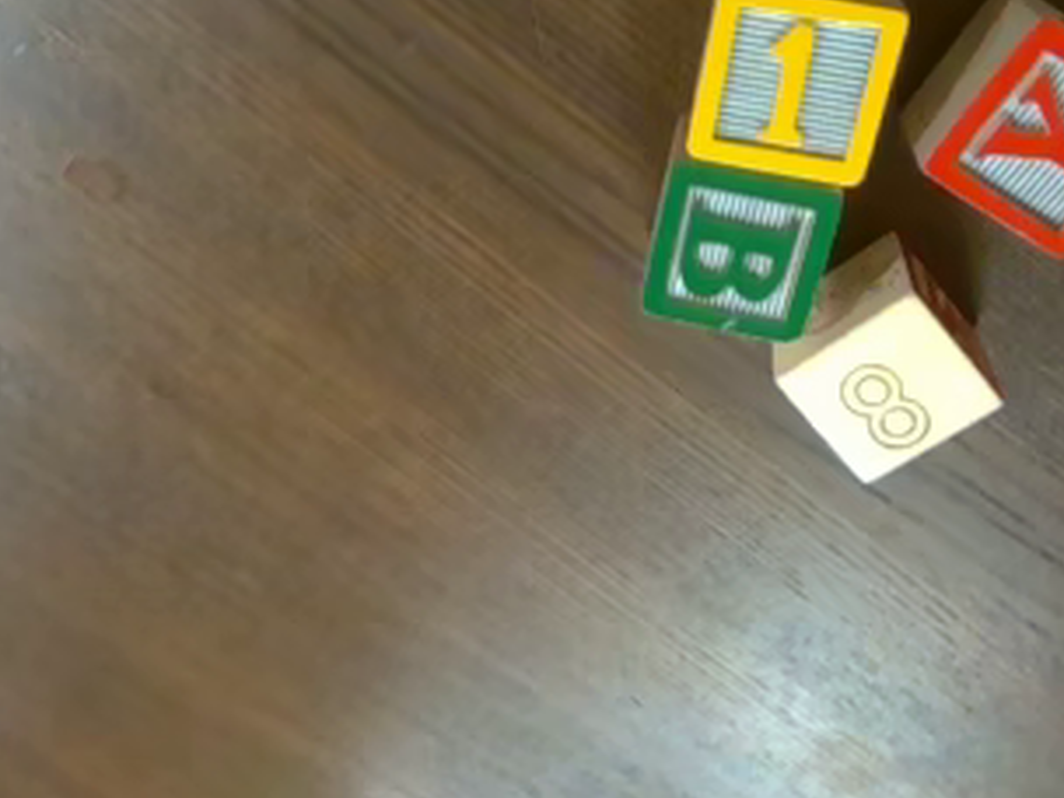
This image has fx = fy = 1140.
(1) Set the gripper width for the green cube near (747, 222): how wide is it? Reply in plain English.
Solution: Roughly 0.030 m.
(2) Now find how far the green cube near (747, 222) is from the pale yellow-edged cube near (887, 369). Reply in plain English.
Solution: It comes to 0.038 m.
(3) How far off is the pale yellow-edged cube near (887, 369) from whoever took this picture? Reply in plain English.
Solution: The camera is 0.206 m from the pale yellow-edged cube near (887, 369).
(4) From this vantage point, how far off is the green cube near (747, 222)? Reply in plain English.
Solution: About 0.197 m.
